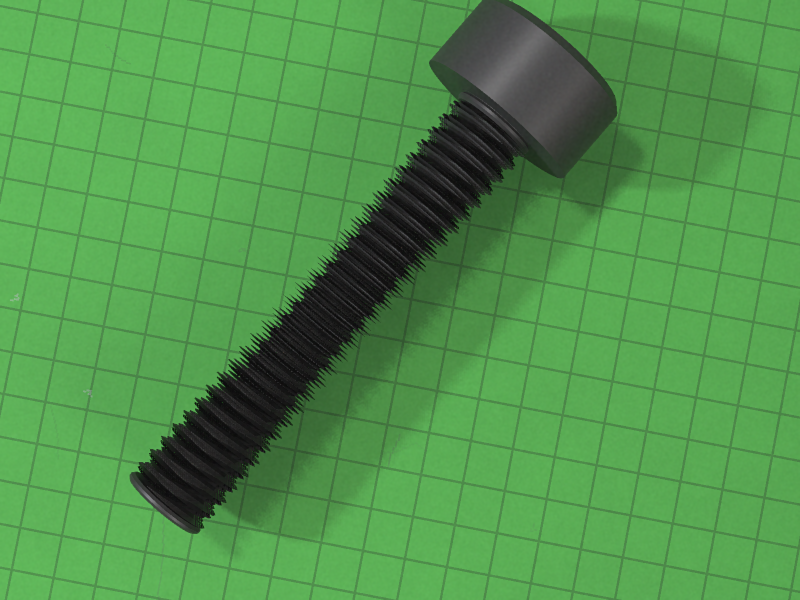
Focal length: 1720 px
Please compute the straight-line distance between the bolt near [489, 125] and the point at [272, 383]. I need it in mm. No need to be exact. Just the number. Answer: 70
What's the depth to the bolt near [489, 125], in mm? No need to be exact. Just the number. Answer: 358
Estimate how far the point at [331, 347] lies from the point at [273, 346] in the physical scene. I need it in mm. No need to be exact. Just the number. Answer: 13
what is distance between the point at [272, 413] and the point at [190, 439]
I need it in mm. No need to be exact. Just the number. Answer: 18
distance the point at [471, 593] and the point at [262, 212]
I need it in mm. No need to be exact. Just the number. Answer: 97
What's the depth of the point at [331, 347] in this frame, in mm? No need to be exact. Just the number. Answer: 358
